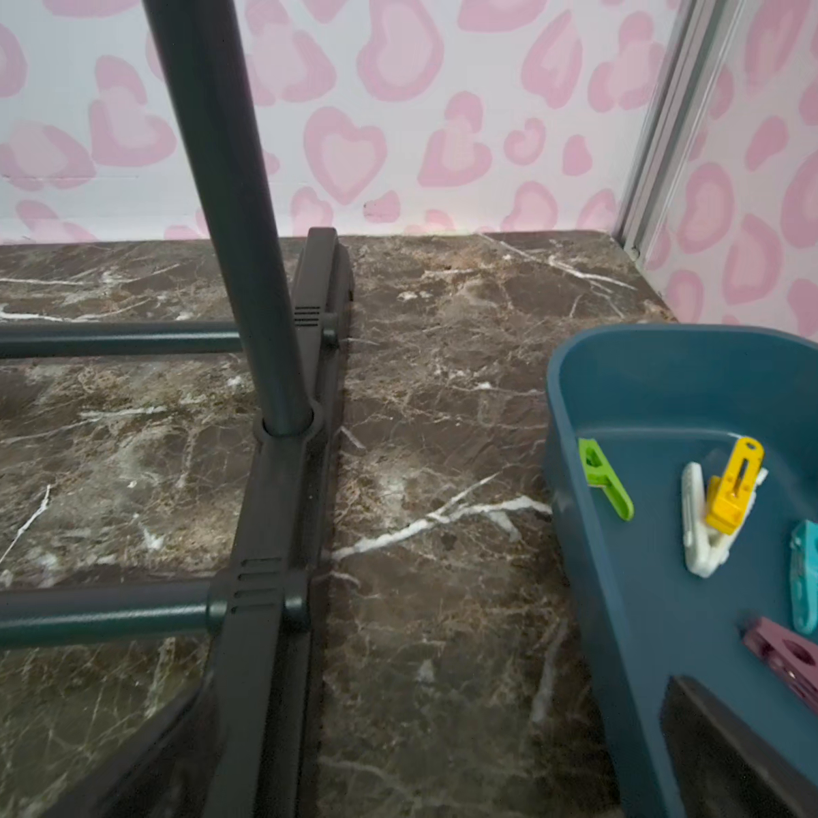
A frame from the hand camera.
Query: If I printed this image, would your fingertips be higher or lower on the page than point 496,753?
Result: Higher
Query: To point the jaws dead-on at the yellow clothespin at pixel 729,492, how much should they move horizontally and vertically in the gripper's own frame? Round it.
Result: 13cm right, 4cm down
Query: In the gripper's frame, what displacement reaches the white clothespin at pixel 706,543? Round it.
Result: 12cm right, 6cm down, 10cm forward
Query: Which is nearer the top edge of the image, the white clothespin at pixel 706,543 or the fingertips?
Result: The white clothespin at pixel 706,543
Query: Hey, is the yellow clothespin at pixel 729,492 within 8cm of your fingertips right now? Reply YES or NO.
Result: NO
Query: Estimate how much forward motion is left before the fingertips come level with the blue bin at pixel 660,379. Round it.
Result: About 17cm
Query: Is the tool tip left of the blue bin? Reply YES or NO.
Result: YES
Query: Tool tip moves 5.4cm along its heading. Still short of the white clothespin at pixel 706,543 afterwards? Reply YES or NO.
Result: YES
